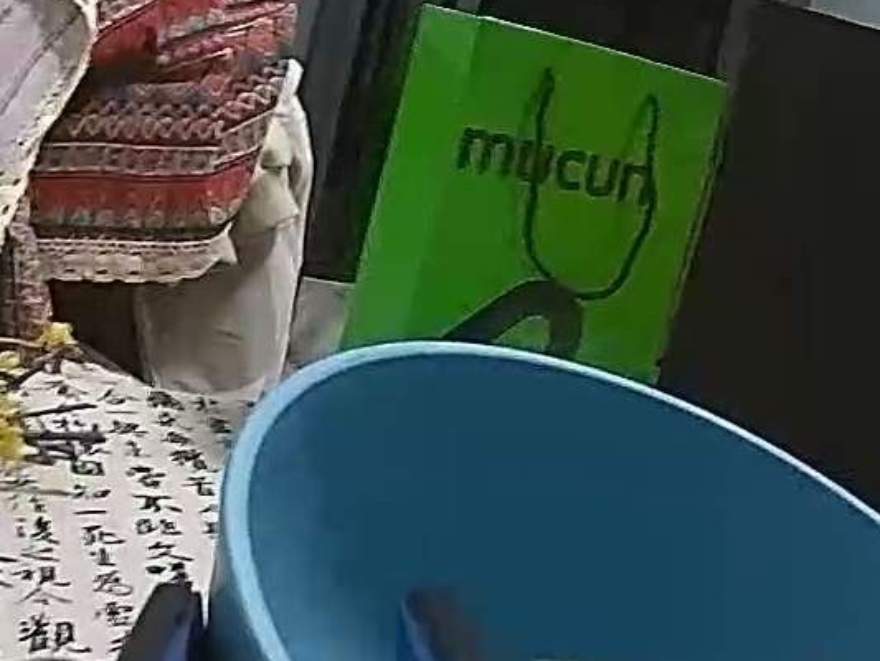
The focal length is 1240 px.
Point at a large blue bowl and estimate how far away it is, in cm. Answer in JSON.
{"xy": [596, 521], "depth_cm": 23.2}
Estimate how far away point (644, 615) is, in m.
0.230
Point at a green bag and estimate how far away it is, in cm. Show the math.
Position in the image: (550, 171)
Endpoints: (384, 173), (690, 249)
Size in pixels = √((690 − 384)² + (249 − 173)²) = 315 px
Physical size ≈ 19.6 cm
Distance from the camera = focal length × physical size / size in pixels = 1240 × 19.6 / 315 = 77.2 cm
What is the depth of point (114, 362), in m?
1.422
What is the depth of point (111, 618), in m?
0.518
